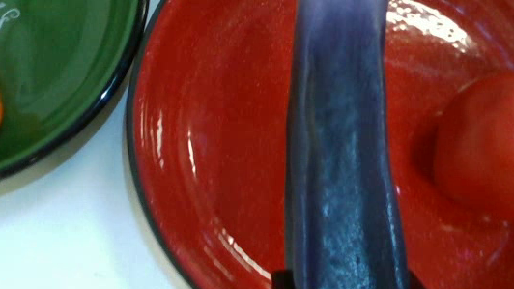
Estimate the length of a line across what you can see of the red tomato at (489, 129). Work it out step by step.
Real size ≈ 6.3 cm
Edge pixels: (489, 75), (489, 213)
Apparent size = 213 - 75 = 138 px
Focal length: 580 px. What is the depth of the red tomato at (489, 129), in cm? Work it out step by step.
Depth = focal length · real size / apparent size = 580 · 6.3 / 138 = 26.5 cm
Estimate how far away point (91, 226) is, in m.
0.306
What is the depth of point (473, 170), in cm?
26.7
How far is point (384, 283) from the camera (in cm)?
15.3
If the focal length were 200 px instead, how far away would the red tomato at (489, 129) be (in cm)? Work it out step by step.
Depth = focal length · real size / apparent size = 200 · 6.3 / 138 = 9.1 cm
